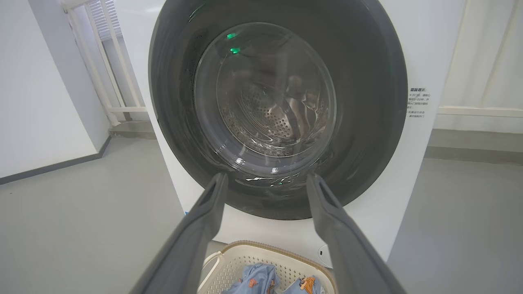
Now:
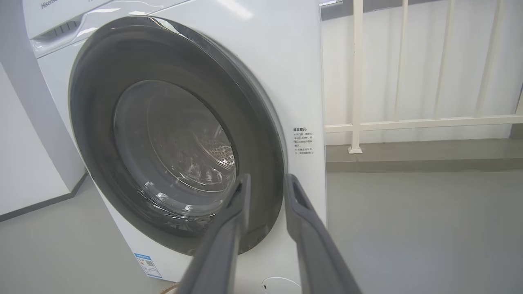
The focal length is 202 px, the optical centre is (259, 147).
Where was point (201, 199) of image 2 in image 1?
[269, 161]
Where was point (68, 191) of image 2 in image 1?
[96, 151]
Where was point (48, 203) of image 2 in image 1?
[75, 162]
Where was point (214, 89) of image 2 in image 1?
[341, 34]
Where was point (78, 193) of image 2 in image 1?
[104, 154]
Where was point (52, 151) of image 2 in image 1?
[80, 110]
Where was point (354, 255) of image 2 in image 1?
[399, 233]
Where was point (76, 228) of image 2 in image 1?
[109, 186]
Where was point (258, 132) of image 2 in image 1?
[384, 86]
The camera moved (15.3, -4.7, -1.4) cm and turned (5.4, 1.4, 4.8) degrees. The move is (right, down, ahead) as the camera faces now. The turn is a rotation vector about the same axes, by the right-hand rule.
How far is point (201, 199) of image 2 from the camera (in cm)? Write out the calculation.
Same point in image 1: (269, 161)
Lens distortion: small
Corrected for the turn = (269, 161) rotated by (-5.4, -1.4, -4.8) degrees = (266, 180)
Disparity in x = 266 - 201 = 65 px
Pixels from centre = 266 - 259 = 7 px
Depth = (focal length · move right - pixels from centre · move ahead) / disparity = (202 · 15.3 - 7 · (-1.4)) / 65 = (3090.6 - (-9.8)) / 65 = 3100.4 / 65 = 47.7 cm
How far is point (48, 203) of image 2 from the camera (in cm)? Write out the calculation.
Same point in image 1: (75, 162)
Lens distortion: too large to triangulate
Depth by eye ≈ 127.1 cm
